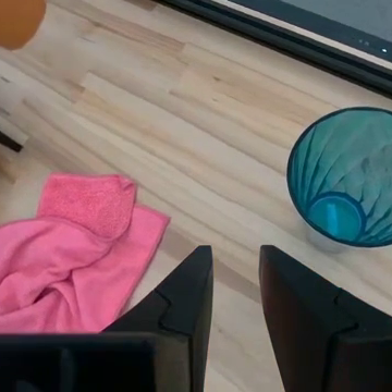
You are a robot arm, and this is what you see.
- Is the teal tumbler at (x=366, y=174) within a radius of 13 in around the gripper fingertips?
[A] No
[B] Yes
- B
